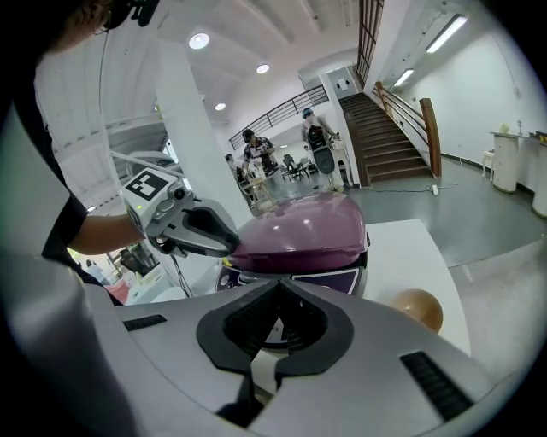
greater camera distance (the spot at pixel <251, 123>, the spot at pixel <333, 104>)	The spot at pixel <251, 123>
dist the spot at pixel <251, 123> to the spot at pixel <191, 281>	762 centimeters
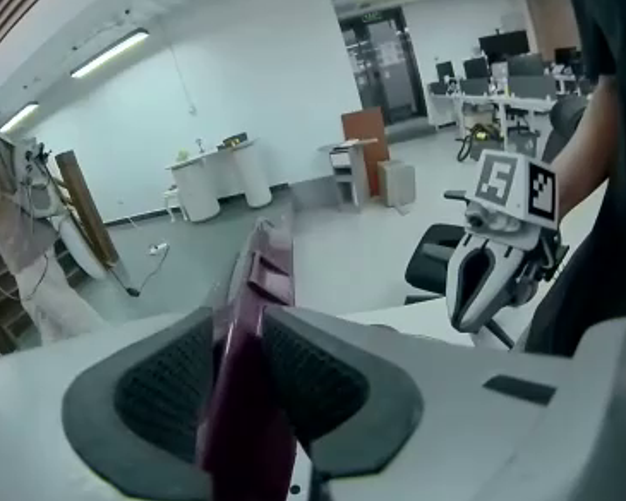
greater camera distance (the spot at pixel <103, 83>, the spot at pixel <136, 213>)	The spot at pixel <136, 213>
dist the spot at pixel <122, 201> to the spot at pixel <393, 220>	367 centimeters
